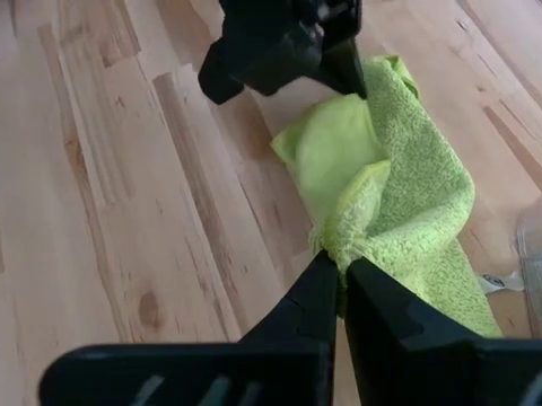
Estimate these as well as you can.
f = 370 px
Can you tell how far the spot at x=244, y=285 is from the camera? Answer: Approximately 11.9 inches.
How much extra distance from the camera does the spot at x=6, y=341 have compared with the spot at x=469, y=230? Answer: Approximately 2.0 inches.
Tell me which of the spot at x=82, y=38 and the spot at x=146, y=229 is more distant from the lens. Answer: The spot at x=82, y=38.
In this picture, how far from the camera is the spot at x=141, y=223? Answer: Approximately 13.3 inches.
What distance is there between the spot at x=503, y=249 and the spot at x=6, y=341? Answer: Approximately 16.4 inches.
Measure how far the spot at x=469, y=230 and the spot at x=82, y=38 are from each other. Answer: Approximately 17.4 inches.
